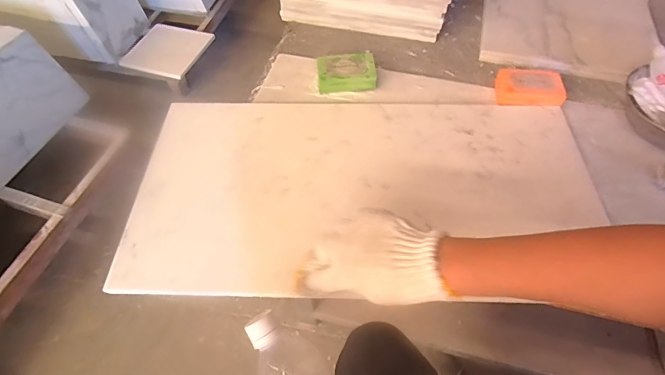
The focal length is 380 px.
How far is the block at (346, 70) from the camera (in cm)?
62.0
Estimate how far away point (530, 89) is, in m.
0.58
